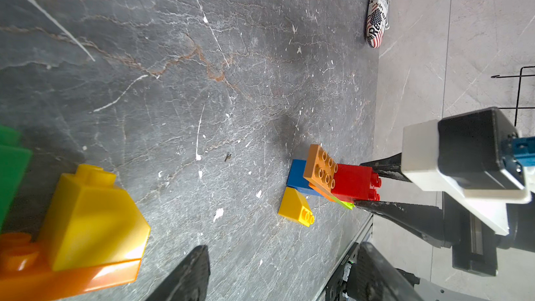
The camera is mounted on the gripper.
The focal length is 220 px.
* **jaw tips to the blue brick at (297, 175) forward along the gripper's axis (inches):** 5.9
* **the blue brick at (297, 175) left/right of gripper:** right
